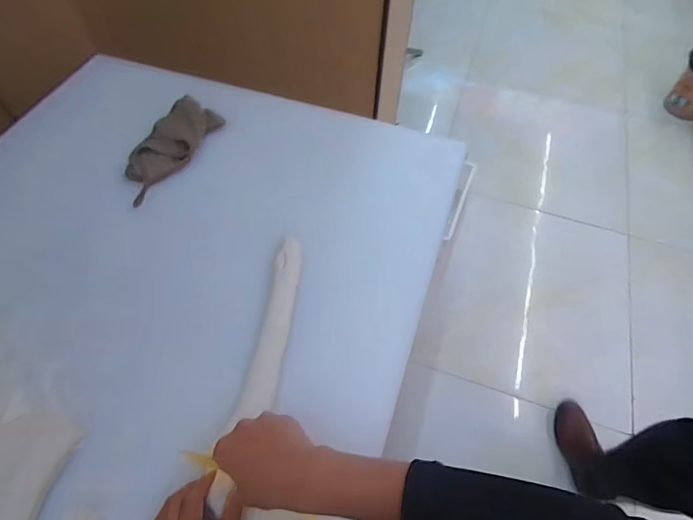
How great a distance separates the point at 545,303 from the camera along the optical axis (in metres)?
1.418

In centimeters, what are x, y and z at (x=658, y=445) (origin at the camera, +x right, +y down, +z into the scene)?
(60.5, 36.0, 80.8)

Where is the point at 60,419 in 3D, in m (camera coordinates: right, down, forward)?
(-0.326, 0.181, 0.475)

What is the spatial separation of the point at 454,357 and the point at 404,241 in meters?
0.864

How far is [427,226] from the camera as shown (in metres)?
0.657

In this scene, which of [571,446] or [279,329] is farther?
[571,446]

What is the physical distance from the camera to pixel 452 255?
4.931 feet

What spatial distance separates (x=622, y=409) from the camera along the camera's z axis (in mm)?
1280

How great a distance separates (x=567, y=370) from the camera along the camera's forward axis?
1345 millimetres

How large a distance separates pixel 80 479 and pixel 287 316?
0.290 m

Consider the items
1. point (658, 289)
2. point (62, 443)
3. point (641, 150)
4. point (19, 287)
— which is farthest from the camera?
point (641, 150)

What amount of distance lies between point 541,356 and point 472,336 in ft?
0.739

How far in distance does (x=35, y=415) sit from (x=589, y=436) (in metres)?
1.288

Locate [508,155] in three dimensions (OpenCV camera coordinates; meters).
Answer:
(0.706, -0.457, 1.815)

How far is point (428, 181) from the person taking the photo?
68.3cm

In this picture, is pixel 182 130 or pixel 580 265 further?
pixel 580 265

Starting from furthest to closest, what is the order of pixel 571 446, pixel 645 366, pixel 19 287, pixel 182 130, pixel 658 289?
pixel 658 289 > pixel 645 366 > pixel 571 446 > pixel 182 130 > pixel 19 287

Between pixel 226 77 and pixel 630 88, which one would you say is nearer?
pixel 226 77

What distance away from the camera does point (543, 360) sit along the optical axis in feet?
4.503

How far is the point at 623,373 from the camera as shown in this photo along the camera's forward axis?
1335 mm

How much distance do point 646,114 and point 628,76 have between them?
0.288 meters

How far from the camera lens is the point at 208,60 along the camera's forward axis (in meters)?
1.301

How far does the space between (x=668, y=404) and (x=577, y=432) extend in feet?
1.124
